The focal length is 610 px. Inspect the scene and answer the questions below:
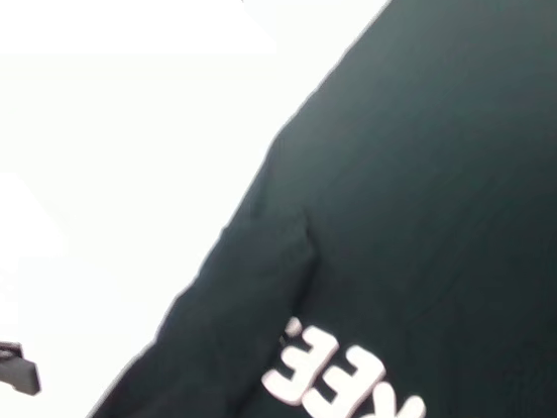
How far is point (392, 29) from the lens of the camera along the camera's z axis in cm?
63.9

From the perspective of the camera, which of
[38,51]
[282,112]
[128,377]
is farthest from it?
[38,51]

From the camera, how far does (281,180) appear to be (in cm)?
56.3

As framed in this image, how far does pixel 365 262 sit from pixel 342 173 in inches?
4.24

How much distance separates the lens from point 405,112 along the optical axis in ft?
1.765

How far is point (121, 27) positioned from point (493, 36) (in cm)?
48.7

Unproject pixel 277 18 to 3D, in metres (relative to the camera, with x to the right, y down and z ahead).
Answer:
(-0.001, -0.245, 0.797)

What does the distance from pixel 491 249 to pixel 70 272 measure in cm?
44.4

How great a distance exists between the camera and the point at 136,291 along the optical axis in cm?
57.0

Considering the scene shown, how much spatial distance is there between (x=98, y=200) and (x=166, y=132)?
11.5cm

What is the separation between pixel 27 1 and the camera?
2.423 feet

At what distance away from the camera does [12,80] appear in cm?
75.2

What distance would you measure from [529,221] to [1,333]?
1.733ft

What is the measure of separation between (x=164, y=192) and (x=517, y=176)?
372 mm

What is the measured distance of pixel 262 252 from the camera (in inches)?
19.91

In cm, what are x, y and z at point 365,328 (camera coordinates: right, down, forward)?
(5.8, 7.9, 40.4)

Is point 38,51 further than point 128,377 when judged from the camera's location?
Yes

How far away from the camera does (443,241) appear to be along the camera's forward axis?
1.380 feet

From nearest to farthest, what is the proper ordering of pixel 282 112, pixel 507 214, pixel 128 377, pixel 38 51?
pixel 507 214 → pixel 128 377 → pixel 282 112 → pixel 38 51

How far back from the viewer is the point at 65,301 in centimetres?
62.1

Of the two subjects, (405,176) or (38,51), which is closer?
(405,176)

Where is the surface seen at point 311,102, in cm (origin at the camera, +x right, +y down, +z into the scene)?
(3.4, -10.9, 62.8)
